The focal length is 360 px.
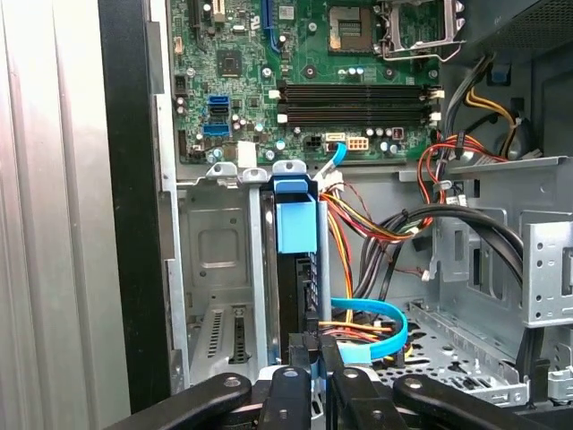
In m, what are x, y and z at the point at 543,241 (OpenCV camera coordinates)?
(0.147, 0.013, 0.200)

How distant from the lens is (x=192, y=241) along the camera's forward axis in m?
0.33

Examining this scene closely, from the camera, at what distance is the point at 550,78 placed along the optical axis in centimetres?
34.0

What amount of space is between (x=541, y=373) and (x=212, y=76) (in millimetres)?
320

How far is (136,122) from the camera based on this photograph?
0.510ft

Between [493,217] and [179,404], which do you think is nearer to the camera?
[179,404]

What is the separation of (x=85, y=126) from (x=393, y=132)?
28.0 centimetres

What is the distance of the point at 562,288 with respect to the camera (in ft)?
0.68

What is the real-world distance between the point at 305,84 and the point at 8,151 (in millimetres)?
269

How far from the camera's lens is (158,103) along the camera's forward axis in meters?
0.16

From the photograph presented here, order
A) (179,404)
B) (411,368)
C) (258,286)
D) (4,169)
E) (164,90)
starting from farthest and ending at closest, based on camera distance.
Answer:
1. (4,169)
2. (411,368)
3. (258,286)
4. (164,90)
5. (179,404)

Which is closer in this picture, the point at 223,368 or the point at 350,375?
the point at 350,375

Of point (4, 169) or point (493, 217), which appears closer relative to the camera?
point (493, 217)

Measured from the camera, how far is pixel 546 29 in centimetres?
27.9

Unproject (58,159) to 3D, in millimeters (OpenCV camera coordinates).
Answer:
(-204, -53, 315)

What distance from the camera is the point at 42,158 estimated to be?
31.3cm

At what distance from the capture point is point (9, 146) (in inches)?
12.14

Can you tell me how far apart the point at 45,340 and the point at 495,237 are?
39.2 centimetres

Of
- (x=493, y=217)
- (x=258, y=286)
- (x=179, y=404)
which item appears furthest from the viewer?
(x=493, y=217)

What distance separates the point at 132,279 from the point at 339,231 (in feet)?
0.52

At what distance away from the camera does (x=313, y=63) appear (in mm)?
321

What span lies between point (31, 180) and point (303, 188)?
27.2 cm

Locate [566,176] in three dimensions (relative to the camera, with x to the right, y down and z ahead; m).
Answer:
(0.169, -0.026, 0.211)
